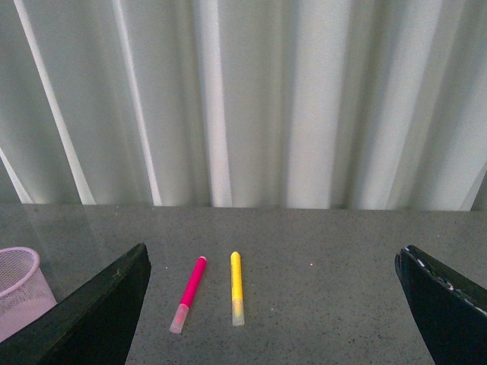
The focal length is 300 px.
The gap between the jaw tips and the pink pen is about 36 cm.
